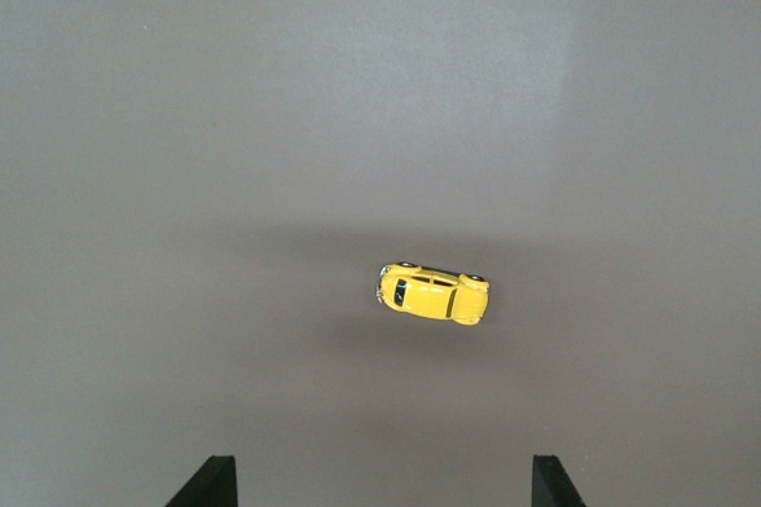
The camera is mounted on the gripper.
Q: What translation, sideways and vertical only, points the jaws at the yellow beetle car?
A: Right by 0.5 inches, up by 0.9 inches
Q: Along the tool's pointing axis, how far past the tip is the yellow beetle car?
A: 12.2 inches
